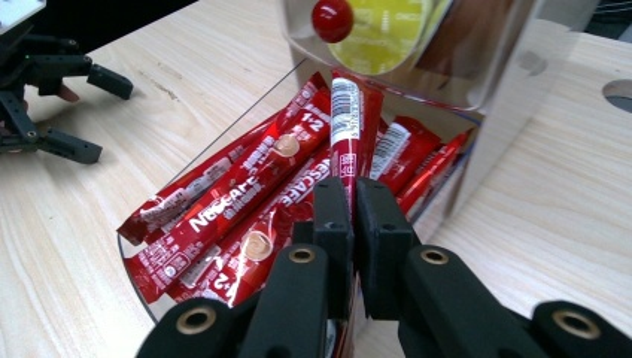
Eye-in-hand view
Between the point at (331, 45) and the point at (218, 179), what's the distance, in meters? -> 0.096 metres.
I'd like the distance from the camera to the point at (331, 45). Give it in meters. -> 0.162 metres.
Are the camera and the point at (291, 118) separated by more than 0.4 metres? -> No.
